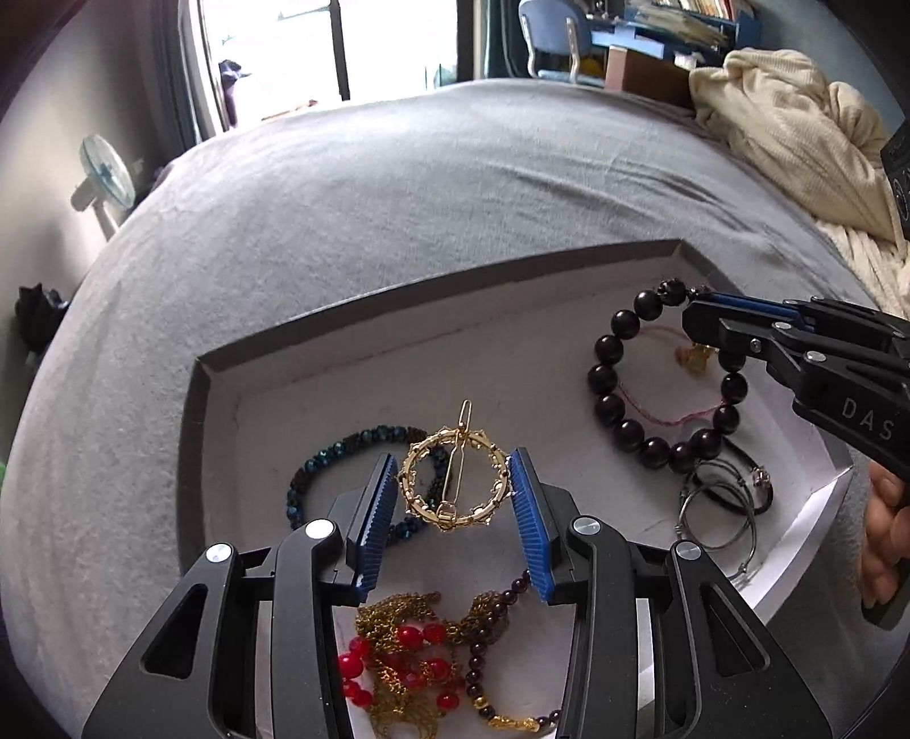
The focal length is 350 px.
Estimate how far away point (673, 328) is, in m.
0.188
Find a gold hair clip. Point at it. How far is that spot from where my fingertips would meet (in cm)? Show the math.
Where the fingertips would meet: at (454, 467), depth ≈ 13.1 cm
Gold hair clip: at (459, 437), depth ≈ 12.7 cm
Ahead = object depth - fingertip depth = 12.7 - 13.1 = -0.4 cm
Right of the fingertips ≈ 0.2 cm
Down from the fingertips ≈ -1.2 cm
Straight-line distance = √(ahead² + right² + down²) = √((-0.4)² + 0.2² + (-1.2)²) = 1.3 cm
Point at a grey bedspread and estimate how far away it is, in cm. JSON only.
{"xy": [282, 219], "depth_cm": 26.3}
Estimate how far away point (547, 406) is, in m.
0.157
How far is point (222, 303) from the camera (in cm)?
20.0
